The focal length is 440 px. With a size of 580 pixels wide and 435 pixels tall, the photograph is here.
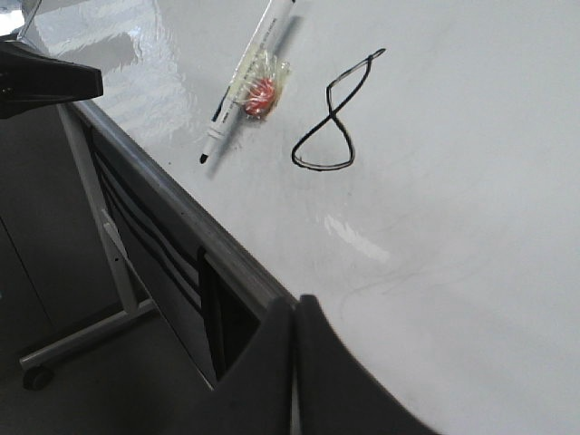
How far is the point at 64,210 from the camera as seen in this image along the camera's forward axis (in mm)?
1056

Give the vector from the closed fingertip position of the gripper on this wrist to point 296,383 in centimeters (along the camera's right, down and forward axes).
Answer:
(0.0, 0.4, -2.6)

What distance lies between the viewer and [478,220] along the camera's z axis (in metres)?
0.21

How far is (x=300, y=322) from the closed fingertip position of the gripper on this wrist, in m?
0.02

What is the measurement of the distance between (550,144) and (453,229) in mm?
56

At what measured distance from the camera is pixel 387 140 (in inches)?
9.97

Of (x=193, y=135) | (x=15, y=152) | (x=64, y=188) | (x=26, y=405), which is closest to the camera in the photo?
(x=193, y=135)

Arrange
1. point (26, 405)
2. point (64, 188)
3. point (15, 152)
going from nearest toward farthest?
point (15, 152), point (64, 188), point (26, 405)

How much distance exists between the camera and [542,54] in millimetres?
214

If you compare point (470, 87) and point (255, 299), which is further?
point (255, 299)

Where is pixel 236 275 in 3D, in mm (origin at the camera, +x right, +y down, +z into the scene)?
(-38, 44, 290)

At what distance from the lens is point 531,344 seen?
0.607 ft

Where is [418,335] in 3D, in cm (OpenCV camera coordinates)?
(6.0, 6.1, 21.4)

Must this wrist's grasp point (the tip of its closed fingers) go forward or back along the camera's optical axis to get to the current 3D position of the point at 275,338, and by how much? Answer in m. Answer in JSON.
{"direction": "back", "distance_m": 0.029}

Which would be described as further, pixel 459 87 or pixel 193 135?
pixel 193 135

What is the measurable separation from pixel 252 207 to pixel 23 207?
90.5cm

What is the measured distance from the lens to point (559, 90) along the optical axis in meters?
0.20

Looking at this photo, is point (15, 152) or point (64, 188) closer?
point (15, 152)

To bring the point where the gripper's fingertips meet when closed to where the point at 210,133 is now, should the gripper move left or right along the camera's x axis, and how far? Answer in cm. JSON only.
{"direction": "left", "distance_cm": 6.1}

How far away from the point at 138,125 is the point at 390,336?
33.2cm

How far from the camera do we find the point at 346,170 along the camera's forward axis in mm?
265

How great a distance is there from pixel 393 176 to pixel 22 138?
0.93 metres

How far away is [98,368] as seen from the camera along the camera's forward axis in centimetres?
125.0

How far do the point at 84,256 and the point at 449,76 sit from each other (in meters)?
1.12

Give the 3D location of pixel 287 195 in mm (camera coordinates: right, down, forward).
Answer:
(-4, -8, 289)

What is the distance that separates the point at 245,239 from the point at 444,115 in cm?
14.8

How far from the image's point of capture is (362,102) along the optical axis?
271 mm
